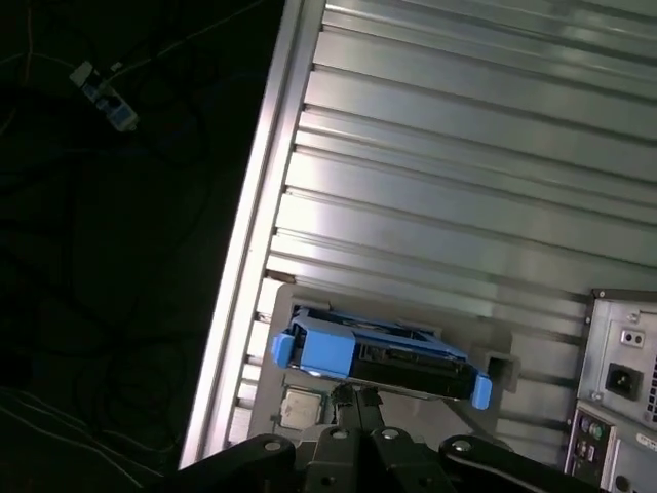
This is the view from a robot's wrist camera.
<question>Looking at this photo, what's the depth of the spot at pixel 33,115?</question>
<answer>Around 1.18 metres</answer>
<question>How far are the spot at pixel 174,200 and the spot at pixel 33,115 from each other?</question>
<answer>Around 0.48 metres</answer>
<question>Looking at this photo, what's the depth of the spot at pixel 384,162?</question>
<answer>Around 0.38 metres</answer>
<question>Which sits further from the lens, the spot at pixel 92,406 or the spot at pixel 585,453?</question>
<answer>The spot at pixel 92,406</answer>
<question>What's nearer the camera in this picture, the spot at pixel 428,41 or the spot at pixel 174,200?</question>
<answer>The spot at pixel 428,41</answer>
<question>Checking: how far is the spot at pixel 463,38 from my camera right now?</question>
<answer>Around 0.39 metres</answer>
